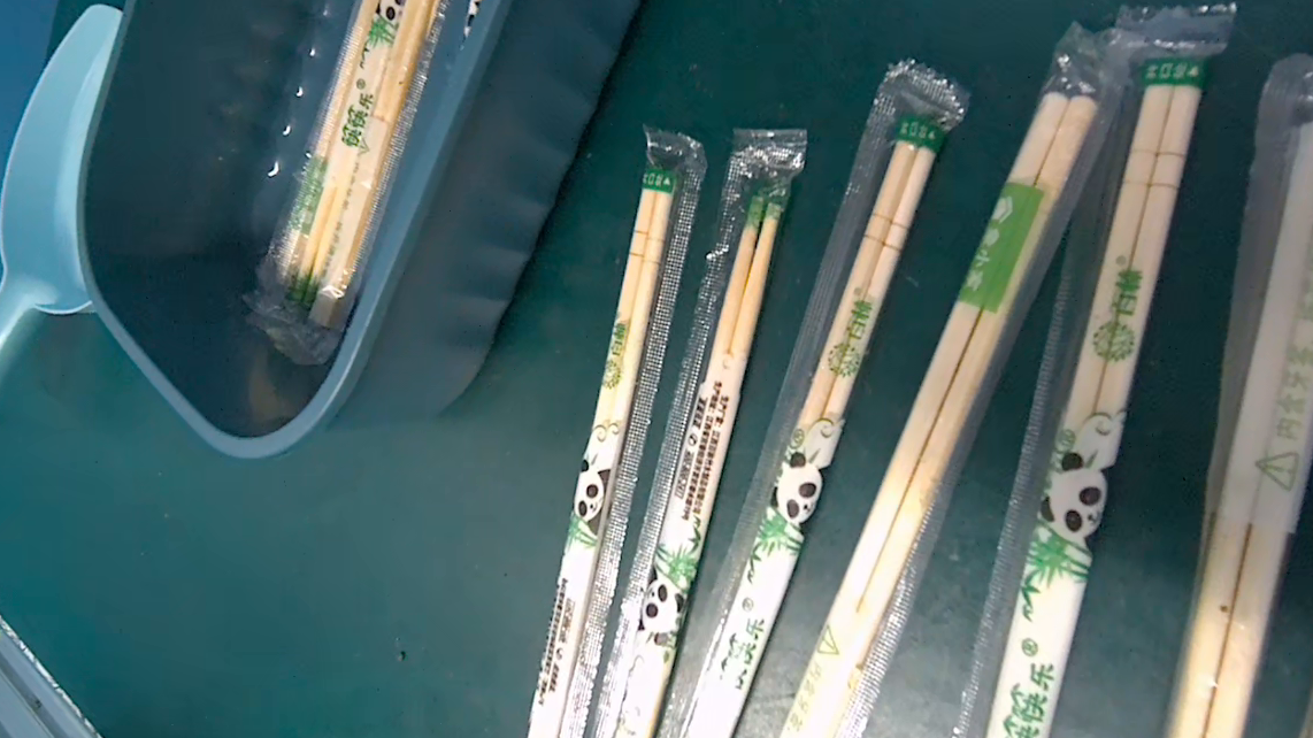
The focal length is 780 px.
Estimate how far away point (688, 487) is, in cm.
21.7
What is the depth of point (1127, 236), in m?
0.167
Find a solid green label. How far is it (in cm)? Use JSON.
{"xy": [1019, 204], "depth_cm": 17.7}
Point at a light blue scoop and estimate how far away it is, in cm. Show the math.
Location: (38, 213)
Opposite edges: (6, 369), (117, 10)
Apparent size = √((117 - 6)² + (369 - 10)²) = 376 px
True size ≈ 17.8 cm
Distance = focal length · true size / apparent size = 780 · 17.8 / 376 = 36.9 cm
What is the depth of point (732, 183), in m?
0.218
